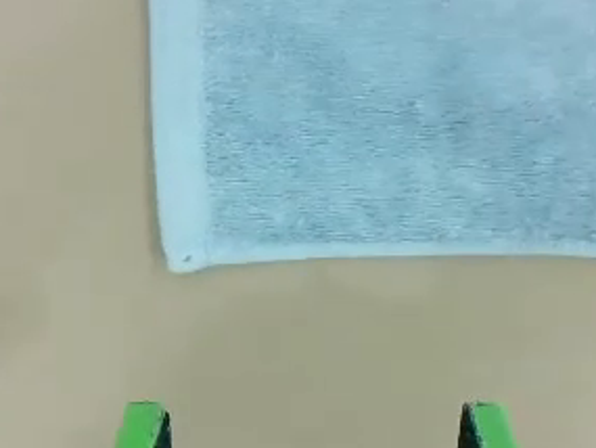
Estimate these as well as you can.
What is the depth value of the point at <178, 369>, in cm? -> 30.0 cm.
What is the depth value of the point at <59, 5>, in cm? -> 25.2 cm.
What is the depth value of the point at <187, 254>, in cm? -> 28.6 cm.
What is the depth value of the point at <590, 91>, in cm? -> 28.6 cm.
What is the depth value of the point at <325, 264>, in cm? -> 29.4 cm.
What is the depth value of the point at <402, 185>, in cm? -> 28.8 cm.
